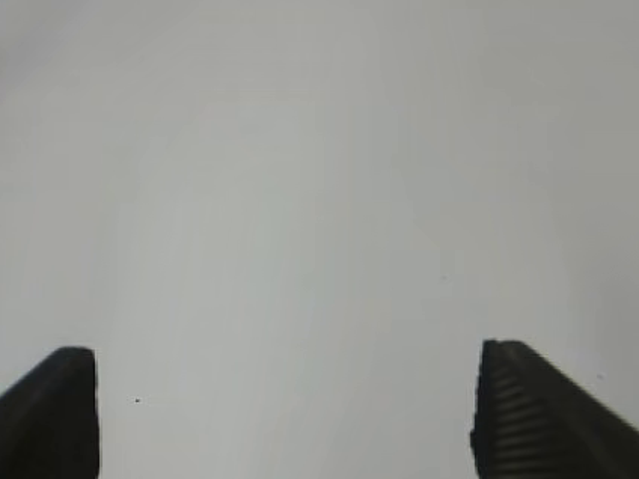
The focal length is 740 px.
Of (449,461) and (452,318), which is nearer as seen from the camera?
(449,461)

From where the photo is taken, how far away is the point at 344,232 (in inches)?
16.61

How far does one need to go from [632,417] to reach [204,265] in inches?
9.04

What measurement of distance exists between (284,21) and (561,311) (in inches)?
10.96

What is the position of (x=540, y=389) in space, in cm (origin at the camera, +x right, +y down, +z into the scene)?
(3.0, 2.0, 10.0)

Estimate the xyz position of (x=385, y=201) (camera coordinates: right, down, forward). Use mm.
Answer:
(39, -23, 438)

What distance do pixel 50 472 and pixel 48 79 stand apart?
426 mm

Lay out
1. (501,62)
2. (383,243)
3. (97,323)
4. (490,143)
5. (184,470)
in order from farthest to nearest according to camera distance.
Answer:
1. (501,62)
2. (490,143)
3. (383,243)
4. (97,323)
5. (184,470)

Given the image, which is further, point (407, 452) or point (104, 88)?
point (104, 88)

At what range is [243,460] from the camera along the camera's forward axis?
33.9 centimetres

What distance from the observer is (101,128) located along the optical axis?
1.491 ft

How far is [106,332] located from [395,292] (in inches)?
6.02

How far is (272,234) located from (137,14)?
0.212 m

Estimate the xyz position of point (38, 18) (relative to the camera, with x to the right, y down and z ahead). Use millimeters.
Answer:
(-194, -153, 511)

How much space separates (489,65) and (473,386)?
0.245 metres

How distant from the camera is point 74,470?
106mm

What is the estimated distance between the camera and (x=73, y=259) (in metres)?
0.396

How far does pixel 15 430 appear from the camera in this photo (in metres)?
0.089

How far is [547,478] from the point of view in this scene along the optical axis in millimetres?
94

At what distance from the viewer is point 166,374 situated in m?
0.361

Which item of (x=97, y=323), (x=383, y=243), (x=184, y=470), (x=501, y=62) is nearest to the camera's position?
(x=184, y=470)

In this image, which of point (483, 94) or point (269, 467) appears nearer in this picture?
point (269, 467)

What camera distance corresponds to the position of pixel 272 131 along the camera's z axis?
0.465m
